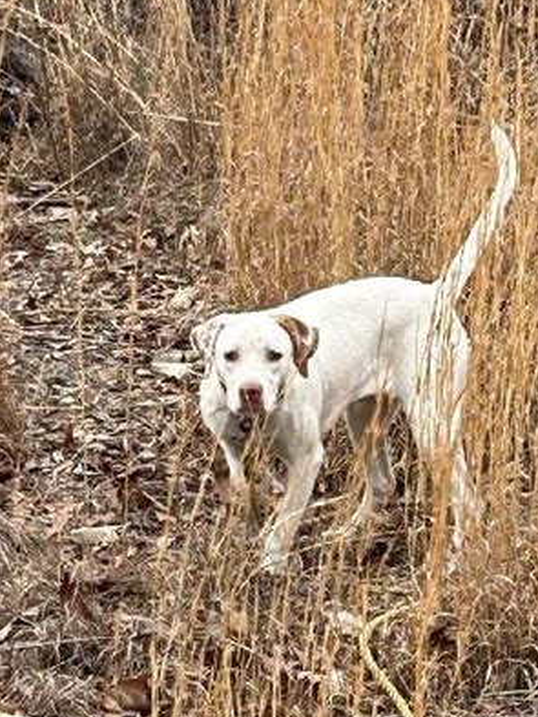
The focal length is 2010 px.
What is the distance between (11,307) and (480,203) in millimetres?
2457

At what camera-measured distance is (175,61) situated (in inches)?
292

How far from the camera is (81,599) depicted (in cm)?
444

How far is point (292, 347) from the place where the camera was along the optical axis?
4.75m

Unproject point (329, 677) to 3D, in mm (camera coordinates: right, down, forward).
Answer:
(86, 458, 2868)

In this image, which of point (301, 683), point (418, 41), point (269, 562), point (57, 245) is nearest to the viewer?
point (301, 683)

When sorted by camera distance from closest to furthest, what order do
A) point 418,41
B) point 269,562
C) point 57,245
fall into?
point 269,562 < point 418,41 < point 57,245

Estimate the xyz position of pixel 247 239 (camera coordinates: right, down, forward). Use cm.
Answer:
(-6, -35, 596)

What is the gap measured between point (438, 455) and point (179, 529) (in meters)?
1.52

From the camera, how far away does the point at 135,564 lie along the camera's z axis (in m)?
4.70

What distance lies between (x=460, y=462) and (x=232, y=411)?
1.94ft

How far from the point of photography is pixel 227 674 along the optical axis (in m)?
2.80

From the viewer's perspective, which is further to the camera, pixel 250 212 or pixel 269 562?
pixel 250 212

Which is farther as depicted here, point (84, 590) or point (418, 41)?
point (418, 41)

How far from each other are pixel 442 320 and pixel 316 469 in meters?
0.98

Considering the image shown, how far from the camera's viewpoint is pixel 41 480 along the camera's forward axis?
17.8 ft

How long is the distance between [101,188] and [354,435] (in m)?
2.61

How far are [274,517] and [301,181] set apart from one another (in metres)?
1.33

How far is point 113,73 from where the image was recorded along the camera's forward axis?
7.71 metres

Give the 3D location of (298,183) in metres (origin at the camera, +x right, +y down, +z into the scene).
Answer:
(0.08, -0.50, 5.77)

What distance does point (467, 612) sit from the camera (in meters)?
4.07

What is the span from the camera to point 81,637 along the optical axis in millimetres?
4313
